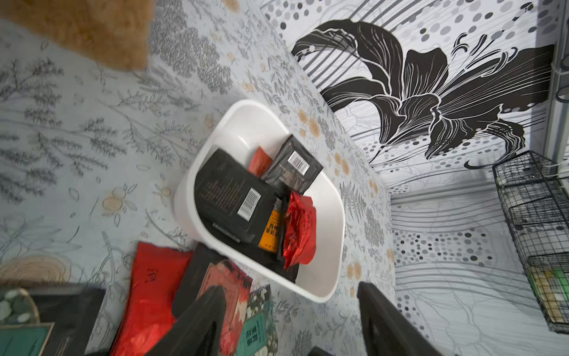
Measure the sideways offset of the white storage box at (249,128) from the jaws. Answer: 1.9 inches to the left
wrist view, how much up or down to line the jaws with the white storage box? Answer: 1.0 inches up
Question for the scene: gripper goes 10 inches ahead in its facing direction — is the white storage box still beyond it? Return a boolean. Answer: False
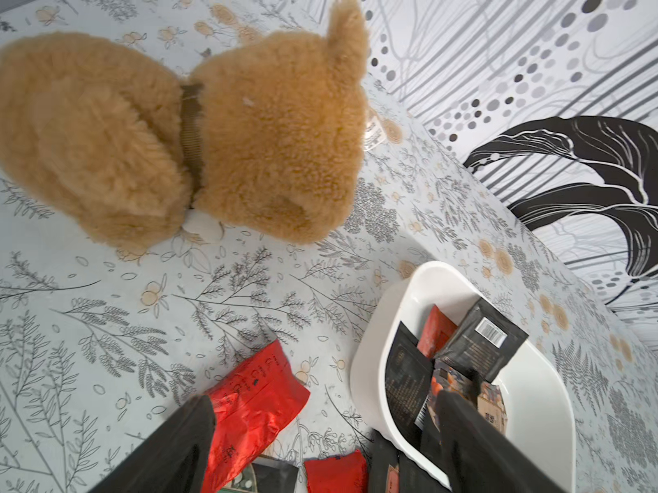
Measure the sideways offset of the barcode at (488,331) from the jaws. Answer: 6.9 inches to the right
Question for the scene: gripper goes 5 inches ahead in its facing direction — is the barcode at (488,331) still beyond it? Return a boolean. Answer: True
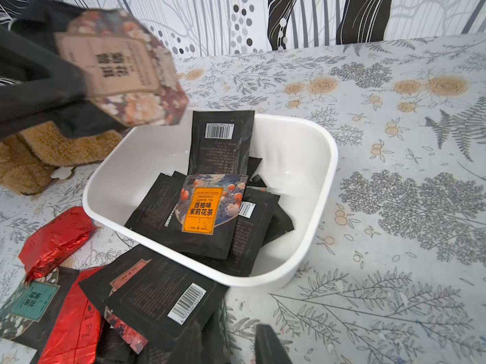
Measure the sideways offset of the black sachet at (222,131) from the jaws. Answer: 0.3 inches to the left
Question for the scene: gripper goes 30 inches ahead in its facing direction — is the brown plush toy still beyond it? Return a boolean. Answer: False
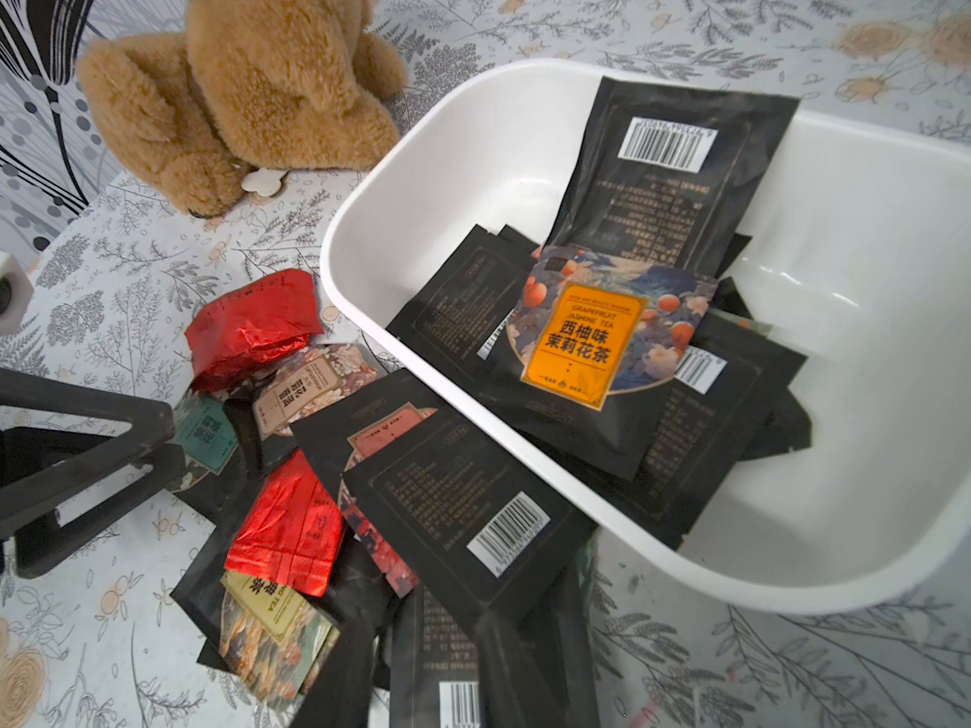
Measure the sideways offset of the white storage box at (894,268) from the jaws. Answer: 7.1 inches to the right
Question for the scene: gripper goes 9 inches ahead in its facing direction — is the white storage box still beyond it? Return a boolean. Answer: False
